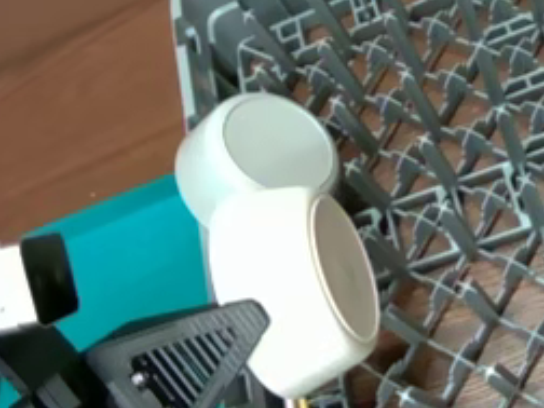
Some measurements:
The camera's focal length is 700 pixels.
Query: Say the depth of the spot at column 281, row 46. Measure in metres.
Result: 0.616 m
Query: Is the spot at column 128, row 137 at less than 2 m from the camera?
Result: Yes
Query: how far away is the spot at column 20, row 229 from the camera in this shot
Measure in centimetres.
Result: 72.3 cm
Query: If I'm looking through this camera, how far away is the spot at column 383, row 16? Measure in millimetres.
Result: 556 mm
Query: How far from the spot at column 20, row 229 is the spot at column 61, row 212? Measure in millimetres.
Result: 49 mm
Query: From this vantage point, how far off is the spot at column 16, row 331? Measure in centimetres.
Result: 33.5 cm
